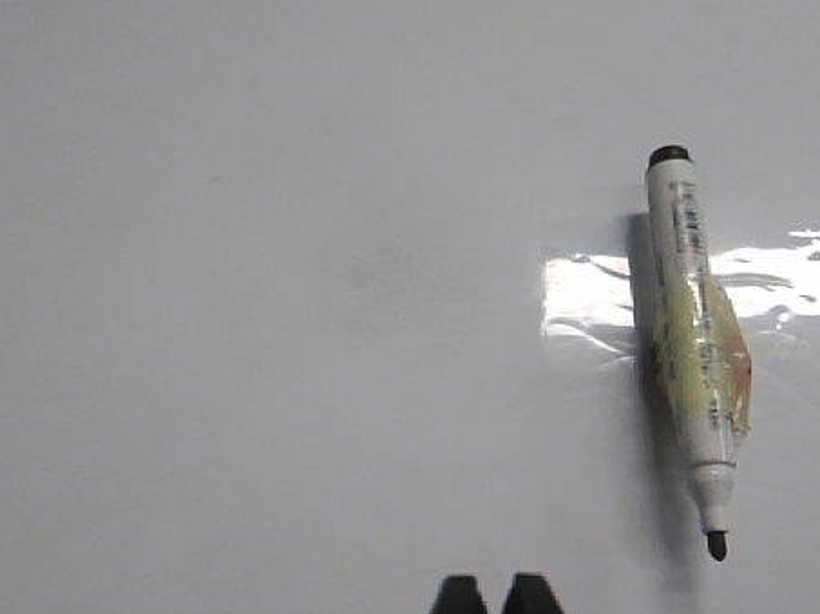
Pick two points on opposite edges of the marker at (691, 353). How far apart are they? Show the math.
Physical size ~ 2.8 cm
Endpoints: (653, 364), (742, 339)
Size in pixels = sqrt((742 - 653)**2 + (364 - 339)**2) = 92 px
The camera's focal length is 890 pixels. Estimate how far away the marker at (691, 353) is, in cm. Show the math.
Distance from the camera = focal length * physical size / size in pixels = 890 * 2.8 / 92 = 27.1 cm
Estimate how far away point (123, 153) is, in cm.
30.6
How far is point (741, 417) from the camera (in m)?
0.262
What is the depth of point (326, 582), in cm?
25.6
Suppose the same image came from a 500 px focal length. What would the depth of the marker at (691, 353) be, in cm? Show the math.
Distance from the camera = focal length * physical size / size in pixels = 500 * 2.8 / 92 = 15.2 cm
